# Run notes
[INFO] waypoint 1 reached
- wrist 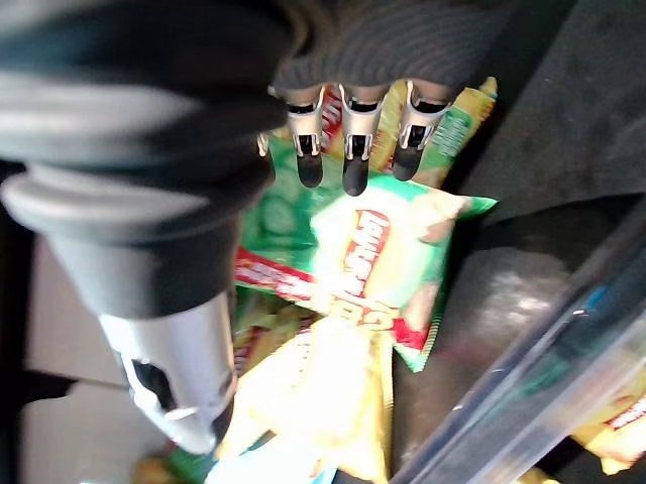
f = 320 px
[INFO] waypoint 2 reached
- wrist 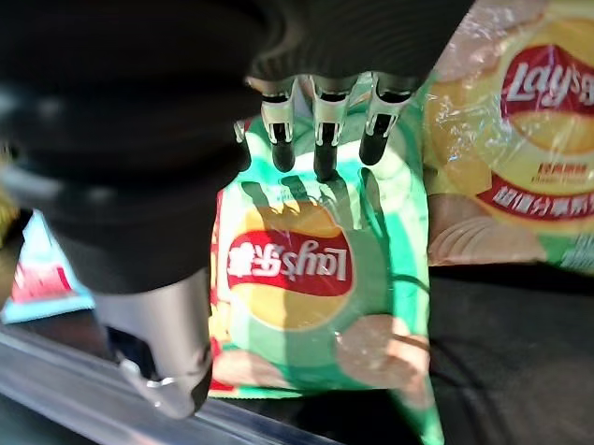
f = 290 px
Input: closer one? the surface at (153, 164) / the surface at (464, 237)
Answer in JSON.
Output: {"value": "surface at (153, 164)"}
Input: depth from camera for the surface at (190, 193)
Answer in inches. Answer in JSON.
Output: {"value_in": 2.1}
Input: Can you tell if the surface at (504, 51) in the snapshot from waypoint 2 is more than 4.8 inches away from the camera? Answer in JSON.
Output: {"value": true}
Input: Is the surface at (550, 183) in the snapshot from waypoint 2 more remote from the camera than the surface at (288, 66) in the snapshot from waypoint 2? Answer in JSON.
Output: {"value": true}
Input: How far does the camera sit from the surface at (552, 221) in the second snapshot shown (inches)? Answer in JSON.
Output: {"value_in": 7.1}
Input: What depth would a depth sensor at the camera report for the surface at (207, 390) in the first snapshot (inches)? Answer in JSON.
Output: {"value_in": 3.0}
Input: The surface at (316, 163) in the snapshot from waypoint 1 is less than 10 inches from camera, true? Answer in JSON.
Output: {"value": true}
